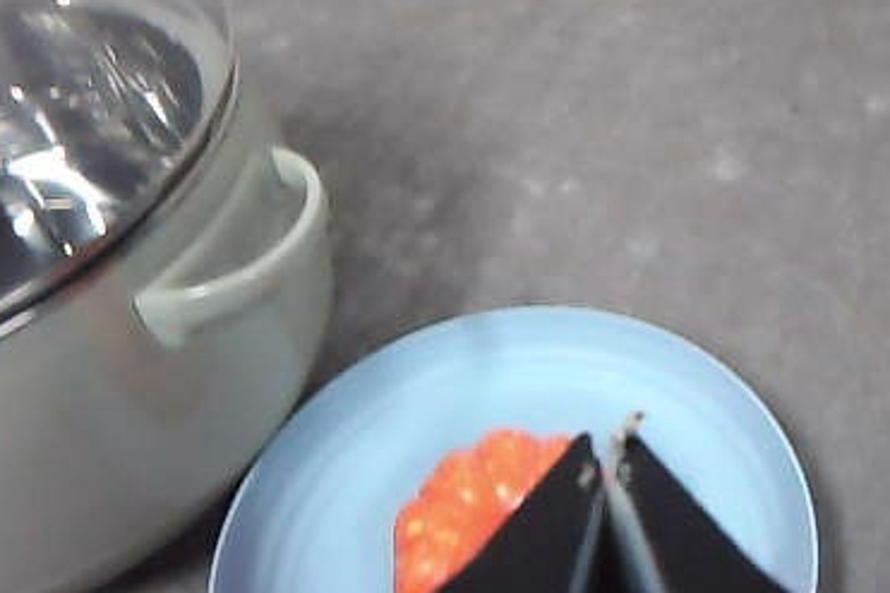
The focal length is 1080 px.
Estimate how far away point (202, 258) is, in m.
0.336
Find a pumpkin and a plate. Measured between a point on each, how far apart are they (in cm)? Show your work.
Pumpkin: pixel (464, 522), depth ≈ 32.9 cm
Plate: pixel (708, 450), depth ≈ 40.1 cm
Difference across the image ≈ 8.2 cm
Depth difference = 40.1 - 32.9 = 7.2 cm
Total distance = √(difference across the image² + depth difference²) = √(8.2² + 7.2²) = 10.9 cm
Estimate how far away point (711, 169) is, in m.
0.519
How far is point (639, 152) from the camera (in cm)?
53.2
